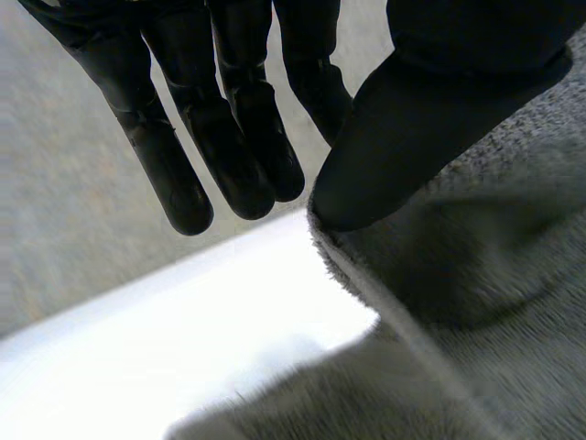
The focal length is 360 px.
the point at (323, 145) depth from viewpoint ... 72.3 centimetres
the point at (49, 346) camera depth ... 48.1 centimetres
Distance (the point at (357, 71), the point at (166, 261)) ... 52.7 centimetres
